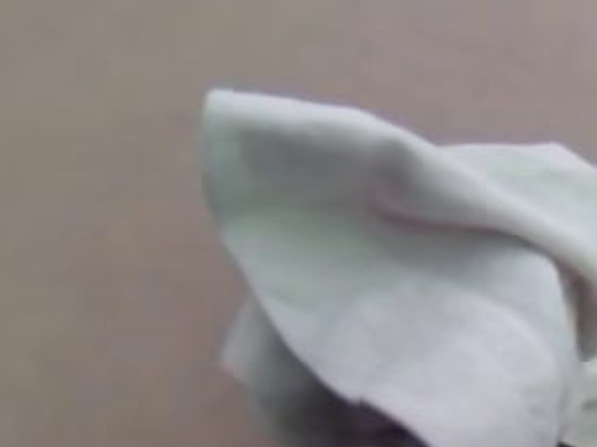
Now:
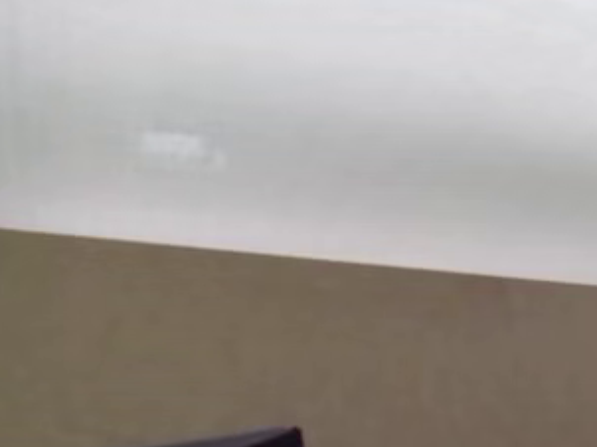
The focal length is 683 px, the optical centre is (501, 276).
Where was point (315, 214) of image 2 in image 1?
out of view
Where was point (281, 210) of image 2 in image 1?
out of view
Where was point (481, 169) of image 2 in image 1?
out of view
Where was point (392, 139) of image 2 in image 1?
out of view
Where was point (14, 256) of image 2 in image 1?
out of view
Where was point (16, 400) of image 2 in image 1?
out of view
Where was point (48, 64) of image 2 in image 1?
out of view
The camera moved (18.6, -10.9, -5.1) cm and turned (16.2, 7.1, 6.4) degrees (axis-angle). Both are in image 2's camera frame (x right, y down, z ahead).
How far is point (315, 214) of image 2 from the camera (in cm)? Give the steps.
In image 1: out of view, so can't triangulate
Depth ≈ 55.3 cm
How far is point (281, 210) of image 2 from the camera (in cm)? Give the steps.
In image 1: out of view, so can't triangulate
Depth ≈ 53.7 cm
